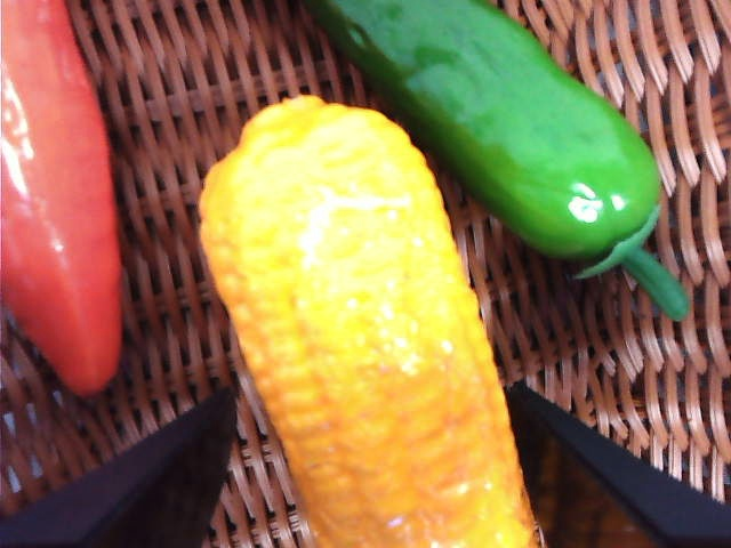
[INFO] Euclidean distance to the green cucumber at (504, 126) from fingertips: 7 centimetres.
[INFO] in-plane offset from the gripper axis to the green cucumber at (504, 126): 3 centimetres to the right, then 6 centimetres up.
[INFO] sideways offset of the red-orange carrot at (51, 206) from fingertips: 7 centimetres to the left.
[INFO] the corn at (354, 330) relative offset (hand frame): 0 centimetres to the left, then 3 centimetres up, then 3 centimetres back.
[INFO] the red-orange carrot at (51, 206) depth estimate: 11 centimetres.
